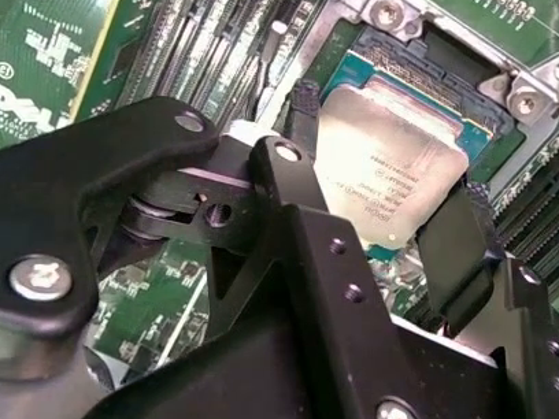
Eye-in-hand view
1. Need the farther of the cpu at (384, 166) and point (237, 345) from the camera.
The cpu at (384, 166) sits farther back.
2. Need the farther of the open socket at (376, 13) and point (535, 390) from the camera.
The open socket at (376, 13) sits farther back.
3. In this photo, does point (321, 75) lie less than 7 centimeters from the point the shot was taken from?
Nope
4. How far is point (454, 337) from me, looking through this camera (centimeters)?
The depth is 12 centimeters.
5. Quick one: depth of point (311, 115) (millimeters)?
Maybe 131 millimeters.
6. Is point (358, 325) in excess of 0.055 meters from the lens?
Yep
